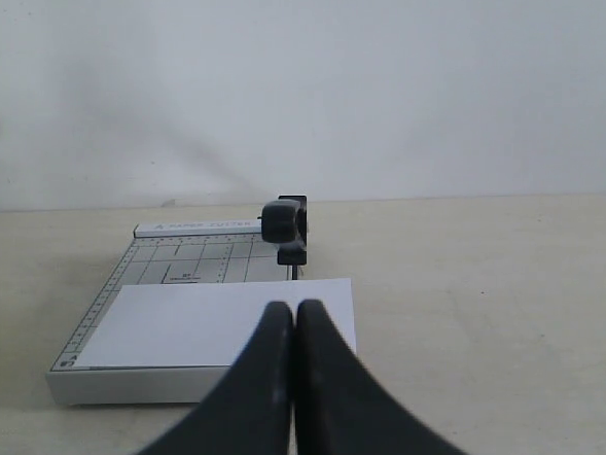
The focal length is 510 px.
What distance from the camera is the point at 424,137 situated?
2.123 feet

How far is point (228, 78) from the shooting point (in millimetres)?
622

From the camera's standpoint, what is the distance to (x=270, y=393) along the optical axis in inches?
3.12

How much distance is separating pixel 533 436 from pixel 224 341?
0.742 ft

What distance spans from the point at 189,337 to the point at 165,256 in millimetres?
135

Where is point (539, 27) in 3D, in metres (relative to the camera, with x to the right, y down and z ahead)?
(0.270, -0.229, 0.576)

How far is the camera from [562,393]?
38.4 centimetres

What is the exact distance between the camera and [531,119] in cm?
62.9

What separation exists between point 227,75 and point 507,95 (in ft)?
1.125

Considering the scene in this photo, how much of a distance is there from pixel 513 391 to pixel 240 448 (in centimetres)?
37.6

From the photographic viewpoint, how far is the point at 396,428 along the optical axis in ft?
0.230

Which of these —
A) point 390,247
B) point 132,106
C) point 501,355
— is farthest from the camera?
point 132,106

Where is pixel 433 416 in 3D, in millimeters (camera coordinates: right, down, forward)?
(93, 134, 373)

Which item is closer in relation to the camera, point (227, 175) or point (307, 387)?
point (307, 387)

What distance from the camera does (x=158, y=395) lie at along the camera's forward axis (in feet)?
1.269

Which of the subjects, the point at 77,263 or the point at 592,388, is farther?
the point at 77,263

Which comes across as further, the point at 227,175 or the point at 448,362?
the point at 227,175

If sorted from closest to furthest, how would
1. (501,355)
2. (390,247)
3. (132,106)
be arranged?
(501,355), (390,247), (132,106)

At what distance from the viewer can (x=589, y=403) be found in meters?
0.376

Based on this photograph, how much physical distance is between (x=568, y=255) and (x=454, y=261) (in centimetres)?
11.9

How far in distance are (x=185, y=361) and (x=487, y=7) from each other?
493 millimetres

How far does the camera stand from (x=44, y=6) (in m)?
0.591

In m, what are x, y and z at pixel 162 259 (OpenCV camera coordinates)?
(-0.141, 0.032, 0.510)
